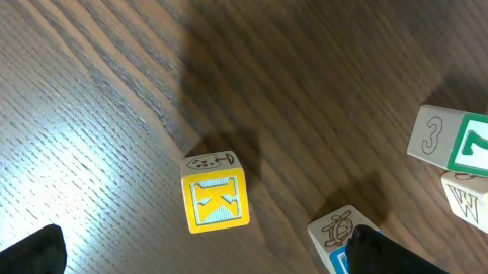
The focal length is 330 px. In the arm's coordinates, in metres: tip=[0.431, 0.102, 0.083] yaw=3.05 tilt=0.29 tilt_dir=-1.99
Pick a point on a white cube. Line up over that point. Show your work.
White cube: at (461, 140)
Spot straight below the gripper: (189, 178)
Error right in the picture: about 0.133 m
Error up in the picture: about 0.018 m
Picture right, in the arm's axes = (cos(yaw), sin(yaw)) = (cos(3.05), sin(3.05)) = (-0.996, 0.091)
Picture up, in the arm's axes = (-sin(yaw), cos(yaw)) = (-0.091, -0.996)
Move = error right * picture right + error up * picture up = 0.133 * (-0.996, 0.091) + 0.018 * (-0.091, -0.996) = (-0.134, -0.006) m
New position = tip + move = (0.431, 0.102) + (-0.134, -0.006) = (0.297, 0.096) m
Length of the move = sqrt((-0.134)^2 + (-0.006)^2) = 0.134 m
Lined up before the move (within 0.02 m)? 0.134 >= 0.02, so no
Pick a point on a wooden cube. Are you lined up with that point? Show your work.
Wooden cube: at (214, 183)
Spot straight below the gripper: (189, 178)
Error right in the picture: about 0.012 m
Error up in the picture: about -0.003 m
Picture right, in the arm's axes = (cos(yaw), sin(yaw)) = (cos(3.05), sin(3.05)) = (-0.996, 0.091)
Picture up, in the arm's axes = (-sin(yaw), cos(yaw)) = (-0.091, -0.996)
Move = error right * picture right + error up * picture up = 0.012 * (-0.996, 0.091) + (-0.003) * (-0.091, -0.996) = (-0.012, 0.004) m
New position = tip + move = (0.431, 0.102) + (-0.012, 0.004) = (0.419, 0.106) m
Length of the move = sqrt((-0.012)^2 + 0.004^2) = 0.013 m
Lined up (within 0.02 m)? 0.013 < 0.02, so yes
